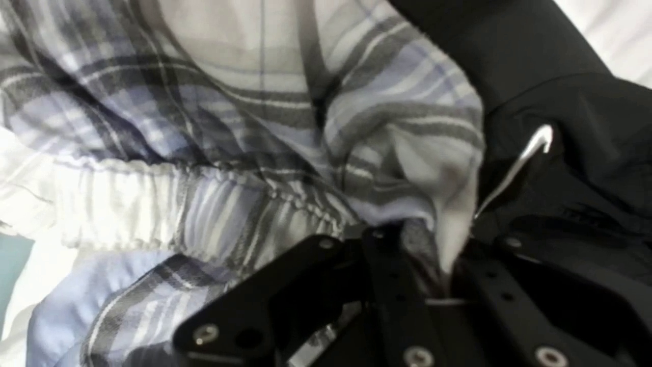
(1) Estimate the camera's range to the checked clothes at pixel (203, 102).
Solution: About 19.3cm.
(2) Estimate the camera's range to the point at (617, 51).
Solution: About 18.3cm.
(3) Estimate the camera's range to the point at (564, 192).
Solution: About 19.3cm.
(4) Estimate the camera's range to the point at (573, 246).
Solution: About 17.9cm.
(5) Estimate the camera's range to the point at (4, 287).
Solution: About 31.5cm.
